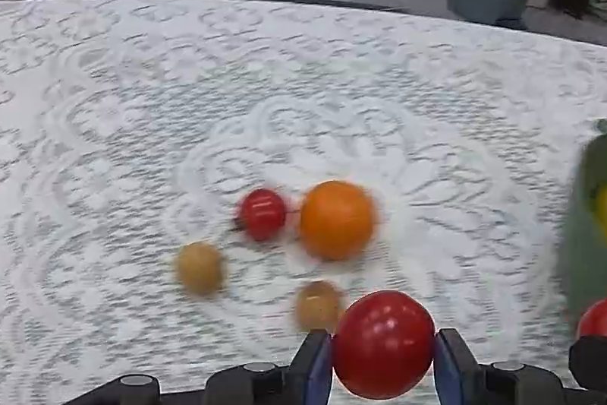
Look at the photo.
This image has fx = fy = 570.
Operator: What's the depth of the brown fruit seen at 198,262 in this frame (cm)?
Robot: 28.4 cm, roughly.
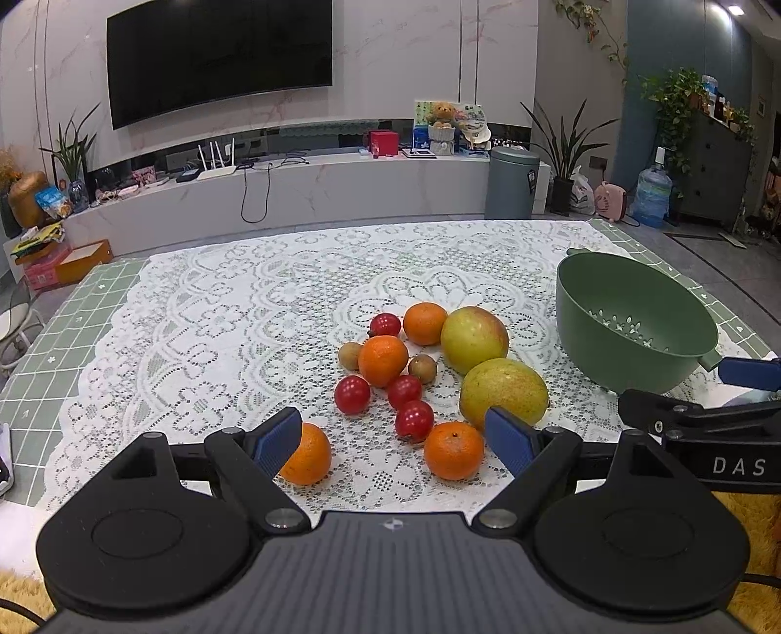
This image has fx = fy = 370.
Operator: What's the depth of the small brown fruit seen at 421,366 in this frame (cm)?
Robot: 32.6 cm, roughly.
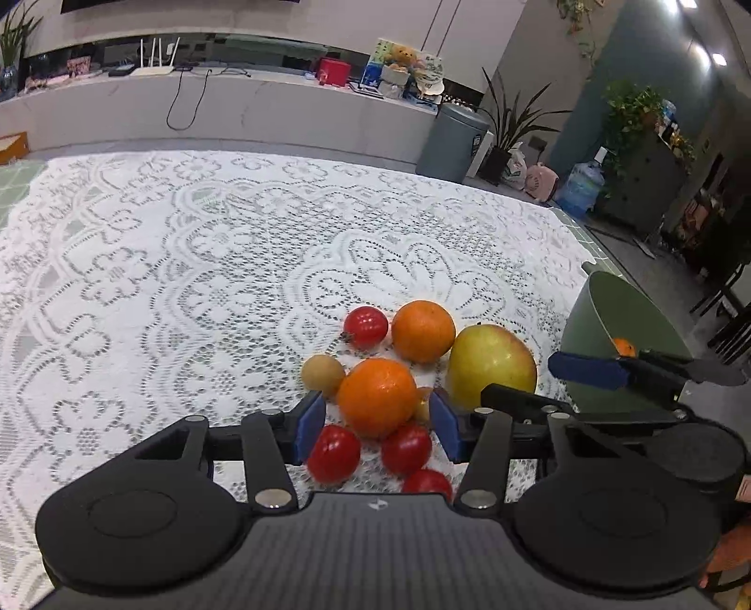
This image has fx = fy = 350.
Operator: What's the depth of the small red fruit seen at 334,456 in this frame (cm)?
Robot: 17.0 cm, roughly.
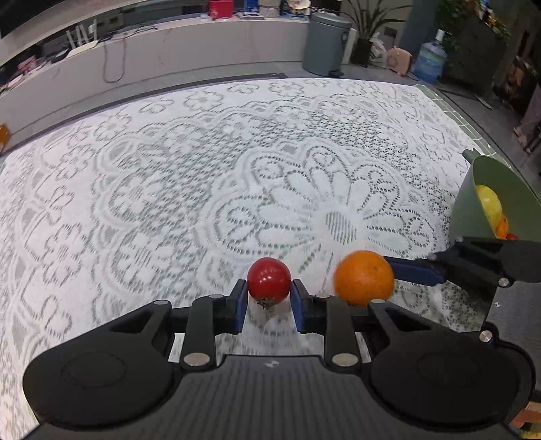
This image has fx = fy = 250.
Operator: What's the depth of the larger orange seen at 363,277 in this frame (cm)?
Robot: 16.0 cm, roughly.
